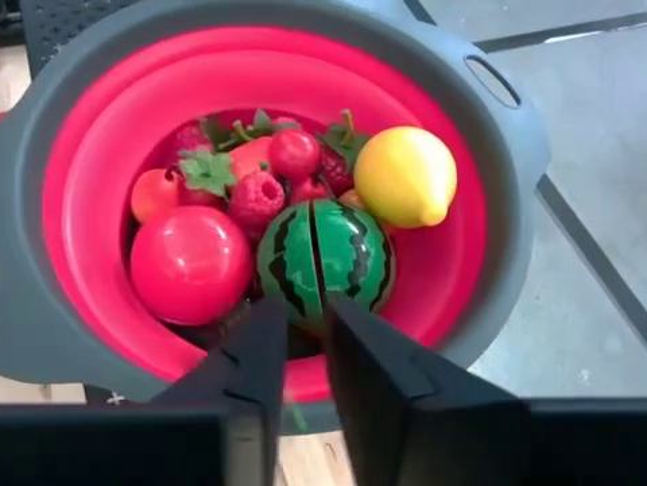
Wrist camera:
the small watermelon at 325,261 depth (from camera): 16.9 centimeters
straight-line distance the small watermelon at 325,261 to the lemon at 406,177: 5.1 centimeters
the smooth red ball-shaped fruit at 189,265 grasp width: 5.2 centimeters
the lemon at 406,177 measured width: 4.3 centimeters
